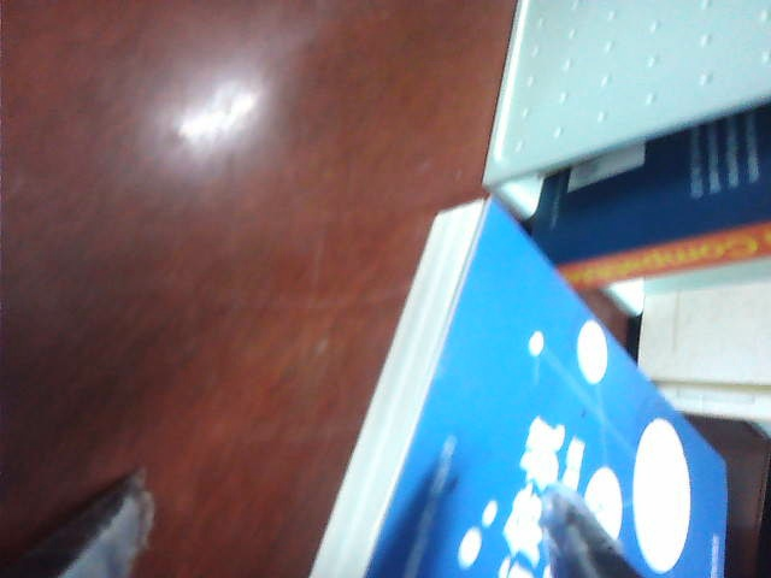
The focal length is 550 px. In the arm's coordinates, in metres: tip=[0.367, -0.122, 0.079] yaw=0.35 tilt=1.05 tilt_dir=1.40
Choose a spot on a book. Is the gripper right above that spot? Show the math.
Book: at (518, 452)
Going straight down, the gripper lands at: (236, 501)
Error right in the picture ~ 0.078 m
Error up in the picture ~ 0.015 m
Picture right, in the arm's axes = (cos(yaw), sin(yaw)) = (cos(0.35), sin(0.35)) = (0.939, 0.343)
Picture up, in the arm's axes = (-sin(yaw), cos(yaw)) = (-0.343, 0.939)
Move = error right * picture right + error up * picture up = 0.078 * (0.939, 0.343) + 0.015 * (-0.343, 0.939) = (0.068, 0.041) m
Target = tip + move = (0.367, -0.122) + (0.068, 0.041) = (0.435, -0.081) m
Distance to move = sqrt(0.068**2 + 0.041**2) = 0.079 m
Lined up (within 0.02 m)? 0.079 >= 0.02, so no
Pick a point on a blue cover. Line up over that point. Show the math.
Blue cover: at (702, 181)
Going straight down, the gripper lands at: (236, 501)
Error right in the picture ~ 0.103 m
Error up in the picture ~ 0.095 m
Picture right, in the arm's axes = (cos(yaw), sin(yaw)) = (cos(0.35), sin(0.35)) = (0.939, 0.343)
Picture up, in the arm's axes = (-sin(yaw), cos(yaw)) = (-0.343, 0.939)
Move = error right * picture right + error up * picture up = 0.103 * (0.939, 0.343) + 0.095 * (-0.343, 0.939) = (0.064, 0.125) m
Target = tip + move = (0.367, -0.122) + (0.064, 0.125) = (0.431, 0.003) m
Distance to move = sqrt(0.064**2 + 0.125**2) = 0.140 m
Lined up before moving (within 0.02 m)? 0.140 >= 0.02, so no
